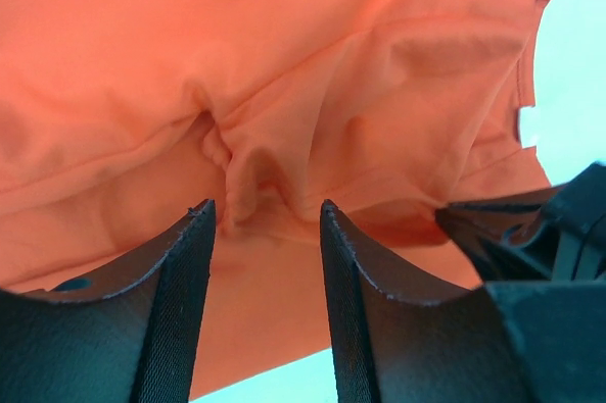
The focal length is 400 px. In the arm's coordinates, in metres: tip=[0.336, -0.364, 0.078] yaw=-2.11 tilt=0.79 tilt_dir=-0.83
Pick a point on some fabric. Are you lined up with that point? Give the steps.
Fabric: pixel (271, 66)
Spot straight below the gripper: (247, 210)
Gap right in the image: about 0.013 m
Gap up in the image: about 0.065 m
Image right, in the arm's axes = (cos(yaw), sin(yaw)) = (cos(-2.11), sin(-2.11)) = (-0.513, -0.858)
Image up, in the arm's axes = (-sin(yaw), cos(yaw)) = (0.858, -0.513)
Move = gap right * image right + gap up * image up = 0.013 * (-0.513, -0.858) + 0.065 * (0.858, -0.513) = (0.049, -0.044) m
Target = tip + move = (0.336, -0.364) + (0.049, -0.044) = (0.385, -0.408) m
Distance to move = sqrt(0.049^2 + (-0.044)^2) = 0.066 m
Lined up (within 0.02 m)? 0.066 >= 0.02, so no
